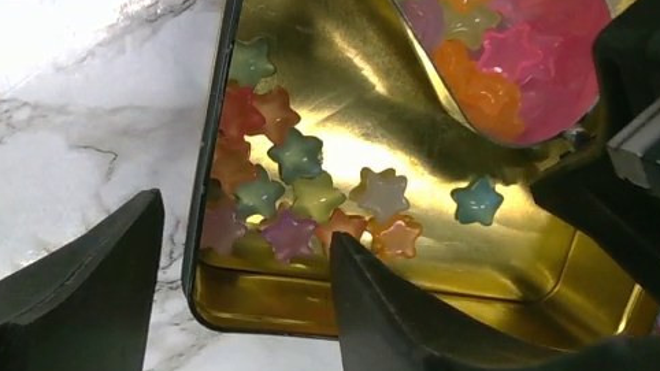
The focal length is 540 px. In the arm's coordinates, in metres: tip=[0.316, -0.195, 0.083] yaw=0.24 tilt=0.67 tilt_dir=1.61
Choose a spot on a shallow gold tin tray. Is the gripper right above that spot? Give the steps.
Shallow gold tin tray: at (527, 274)
Going straight down, the gripper lands at: (226, 197)
Offset right in the image ~ 0.132 m
Offset up in the image ~ -0.044 m
Image right, in the arm's axes = (cos(yaw), sin(yaw)) = (cos(0.24), sin(0.24)) = (0.971, 0.238)
Image up, in the arm's axes = (-sin(yaw), cos(yaw)) = (-0.238, 0.971)
Move = offset right * image right + offset up * image up = 0.132 * (0.971, 0.238) + (-0.044) * (-0.238, 0.971) = (0.139, -0.011) m
Goal = tip + move = (0.316, -0.195) + (0.139, -0.011) = (0.455, -0.206) m
Distance to move = sqrt(0.139**2 + (-0.011)**2) = 0.139 m
Lined up (within 0.02 m)? 0.139 >= 0.02, so no
